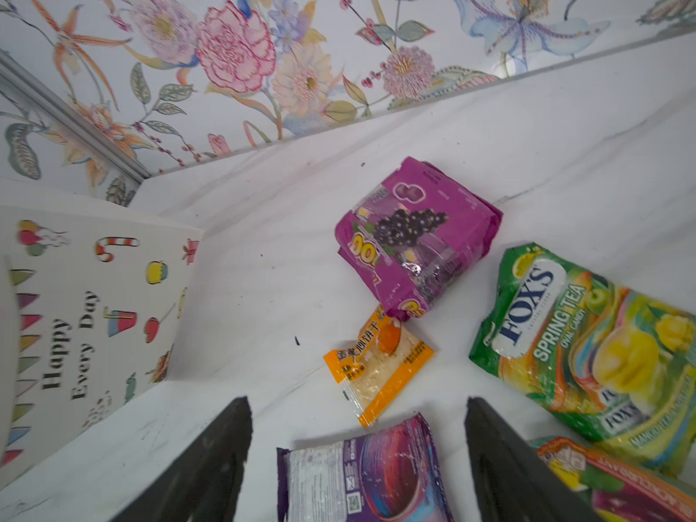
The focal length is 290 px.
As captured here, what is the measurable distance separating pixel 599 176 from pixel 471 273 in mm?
180

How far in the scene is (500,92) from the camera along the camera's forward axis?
0.440 meters

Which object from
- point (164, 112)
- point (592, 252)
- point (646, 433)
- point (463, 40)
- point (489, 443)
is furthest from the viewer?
point (164, 112)

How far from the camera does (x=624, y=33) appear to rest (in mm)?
409

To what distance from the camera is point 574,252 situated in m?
0.298

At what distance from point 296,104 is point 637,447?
2.099ft

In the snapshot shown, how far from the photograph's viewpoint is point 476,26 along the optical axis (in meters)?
0.436

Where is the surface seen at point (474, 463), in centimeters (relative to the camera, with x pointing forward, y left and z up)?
(9.1, -3.9, -5.8)

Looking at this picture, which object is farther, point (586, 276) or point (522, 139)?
point (522, 139)

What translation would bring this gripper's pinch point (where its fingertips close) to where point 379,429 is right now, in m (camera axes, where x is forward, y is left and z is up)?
(0.197, -0.029, -0.108)

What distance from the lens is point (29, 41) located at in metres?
0.539

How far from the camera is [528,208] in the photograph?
0.338 metres

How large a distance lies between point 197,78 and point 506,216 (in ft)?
1.981

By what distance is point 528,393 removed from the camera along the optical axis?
248 mm

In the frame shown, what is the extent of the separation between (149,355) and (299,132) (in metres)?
0.477

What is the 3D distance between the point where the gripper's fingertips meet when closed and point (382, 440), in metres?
0.200

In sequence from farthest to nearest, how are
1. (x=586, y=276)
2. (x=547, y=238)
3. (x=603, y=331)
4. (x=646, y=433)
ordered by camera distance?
(x=547, y=238)
(x=586, y=276)
(x=603, y=331)
(x=646, y=433)

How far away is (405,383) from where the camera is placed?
29.5 centimetres

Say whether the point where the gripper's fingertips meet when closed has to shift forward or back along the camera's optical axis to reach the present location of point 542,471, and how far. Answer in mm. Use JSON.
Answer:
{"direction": "back", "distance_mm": 32}

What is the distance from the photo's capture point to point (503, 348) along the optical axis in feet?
0.859

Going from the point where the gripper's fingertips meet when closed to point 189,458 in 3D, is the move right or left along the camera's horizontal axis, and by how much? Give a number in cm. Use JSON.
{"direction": "left", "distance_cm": 3.8}

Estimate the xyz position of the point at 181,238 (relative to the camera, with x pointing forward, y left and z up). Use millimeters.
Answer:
(342, 192, 25)

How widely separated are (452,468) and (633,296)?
0.675 feet

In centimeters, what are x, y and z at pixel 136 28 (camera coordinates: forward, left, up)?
(50.1, 36.9, 38.2)

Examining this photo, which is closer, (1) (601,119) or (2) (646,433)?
(2) (646,433)

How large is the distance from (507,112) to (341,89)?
0.297 m

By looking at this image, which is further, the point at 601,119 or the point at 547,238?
the point at 601,119
